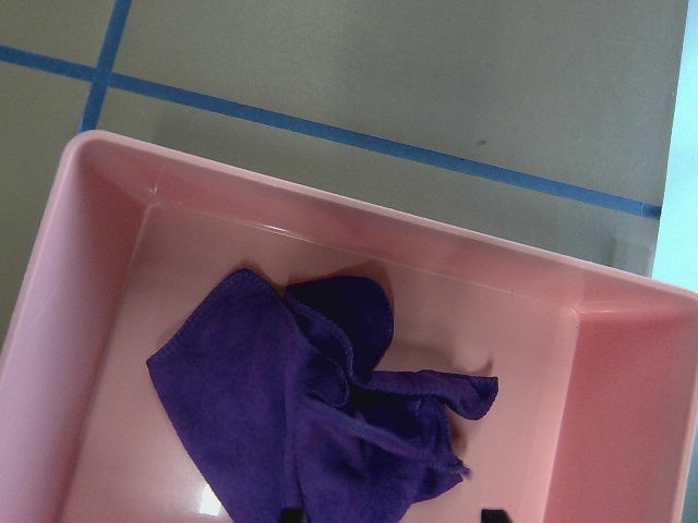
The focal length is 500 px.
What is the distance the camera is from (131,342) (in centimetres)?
31.4

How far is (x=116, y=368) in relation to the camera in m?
0.311

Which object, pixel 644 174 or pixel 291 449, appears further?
pixel 644 174

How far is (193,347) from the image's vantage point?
310 mm

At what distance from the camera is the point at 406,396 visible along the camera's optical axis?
12.16 inches

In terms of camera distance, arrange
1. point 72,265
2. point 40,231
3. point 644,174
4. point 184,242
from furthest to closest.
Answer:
point 644,174 > point 184,242 > point 72,265 > point 40,231

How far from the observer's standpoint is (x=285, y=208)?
0.899 ft

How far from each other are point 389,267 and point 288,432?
123 millimetres

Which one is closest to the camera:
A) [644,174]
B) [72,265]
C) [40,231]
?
[40,231]

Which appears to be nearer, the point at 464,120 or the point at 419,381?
the point at 419,381

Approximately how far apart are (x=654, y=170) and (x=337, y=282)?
252 millimetres

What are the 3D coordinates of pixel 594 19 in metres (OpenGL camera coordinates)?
(0.184, 0.181, -0.378)

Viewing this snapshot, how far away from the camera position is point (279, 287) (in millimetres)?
329

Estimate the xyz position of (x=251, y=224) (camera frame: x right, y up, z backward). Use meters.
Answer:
(-0.065, 0.023, -0.329)

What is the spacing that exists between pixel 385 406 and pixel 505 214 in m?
0.158

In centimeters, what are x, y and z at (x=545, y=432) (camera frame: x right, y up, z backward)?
(13.3, -11.7, -34.2)

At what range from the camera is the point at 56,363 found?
252 millimetres

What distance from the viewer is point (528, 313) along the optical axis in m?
0.347

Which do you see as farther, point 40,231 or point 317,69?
point 317,69

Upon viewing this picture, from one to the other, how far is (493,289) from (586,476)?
129 millimetres

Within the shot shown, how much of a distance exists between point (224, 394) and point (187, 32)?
24.1 centimetres

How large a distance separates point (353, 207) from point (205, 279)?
0.132 metres

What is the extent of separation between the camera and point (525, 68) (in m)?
0.368
